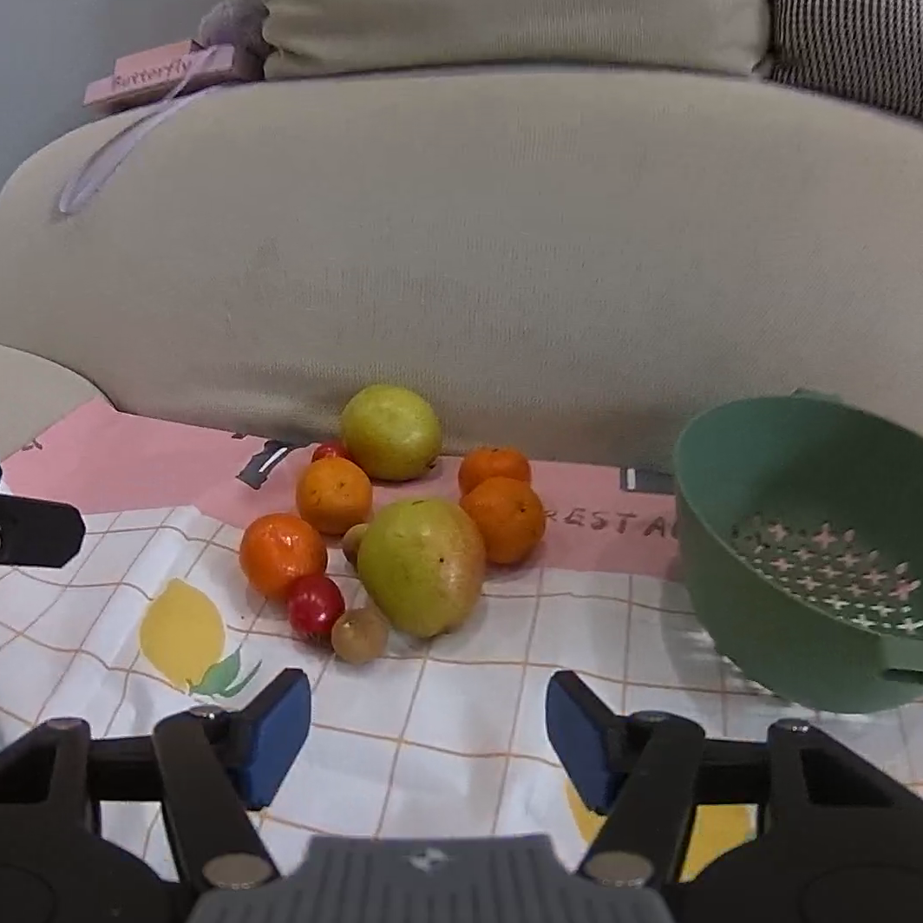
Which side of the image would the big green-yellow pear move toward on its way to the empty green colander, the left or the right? Right
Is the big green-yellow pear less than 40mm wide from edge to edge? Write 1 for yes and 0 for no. 0
